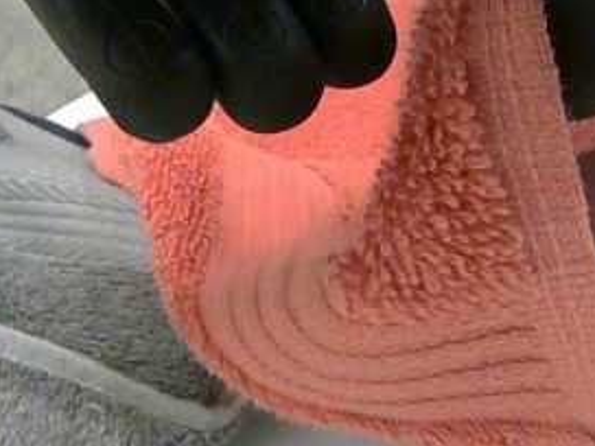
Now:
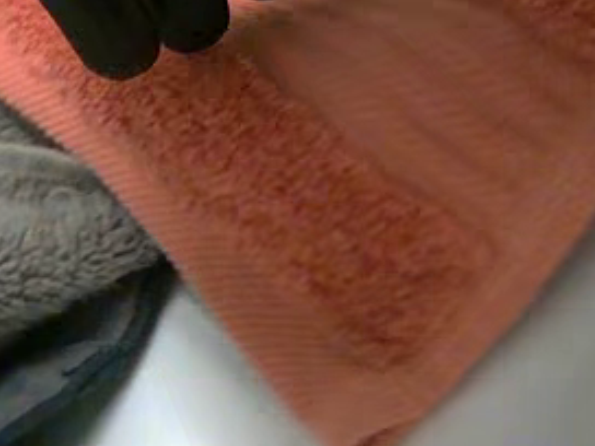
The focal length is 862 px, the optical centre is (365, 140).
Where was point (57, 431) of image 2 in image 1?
out of view
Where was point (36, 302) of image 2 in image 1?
out of view
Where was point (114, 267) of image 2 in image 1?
out of view
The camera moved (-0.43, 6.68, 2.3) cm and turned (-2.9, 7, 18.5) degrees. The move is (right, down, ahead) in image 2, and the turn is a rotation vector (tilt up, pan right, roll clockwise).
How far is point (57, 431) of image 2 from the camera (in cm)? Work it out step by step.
In image 1: out of view, so can't triangulate
Estimated depth ≈ 17.0 cm
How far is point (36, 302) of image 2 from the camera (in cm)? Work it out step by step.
In image 1: out of view, so can't triangulate
Estimated depth ≈ 16.4 cm
